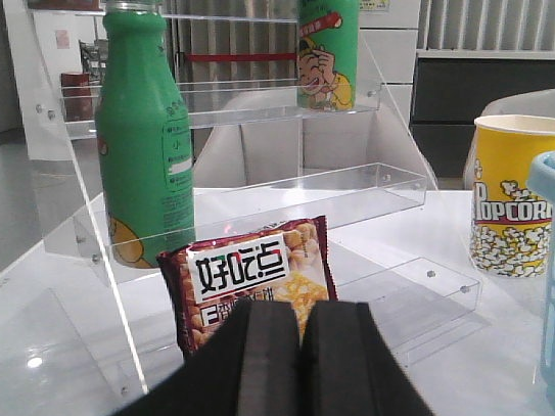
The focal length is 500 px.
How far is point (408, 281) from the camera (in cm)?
58.8
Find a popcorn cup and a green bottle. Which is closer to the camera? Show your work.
Popcorn cup: pixel (517, 195), depth ≈ 55.7 cm
Green bottle: pixel (144, 143), depth ≈ 34.7 cm
Compare the depths: 34.7 < 55.7
Closer to the camera: green bottle
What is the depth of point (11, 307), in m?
0.518
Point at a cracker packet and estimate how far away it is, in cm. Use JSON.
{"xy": [253, 283], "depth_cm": 37.0}
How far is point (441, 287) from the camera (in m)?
0.570
